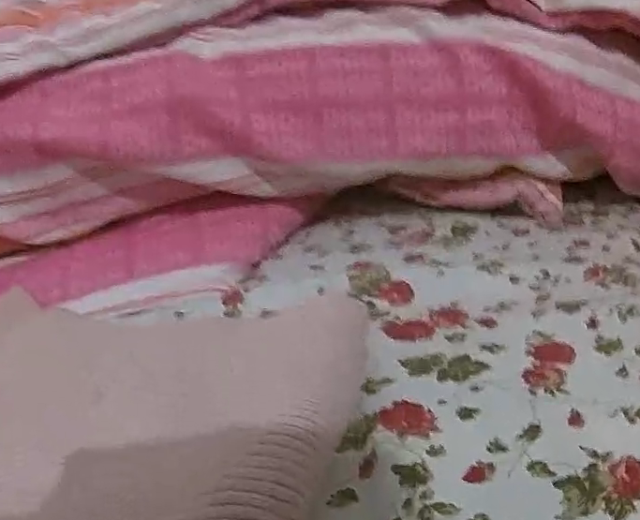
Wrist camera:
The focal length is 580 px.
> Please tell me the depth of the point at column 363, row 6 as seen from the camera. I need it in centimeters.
Close to 33 centimeters.
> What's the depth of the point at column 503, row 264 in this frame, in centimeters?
Looks like 30 centimeters.
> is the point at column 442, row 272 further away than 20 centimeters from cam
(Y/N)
Y.
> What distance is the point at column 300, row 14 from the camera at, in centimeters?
I'd estimate 33 centimeters.
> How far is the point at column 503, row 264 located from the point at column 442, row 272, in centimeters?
roughly 4 centimeters
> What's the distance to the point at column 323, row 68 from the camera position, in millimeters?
About 316 millimeters.
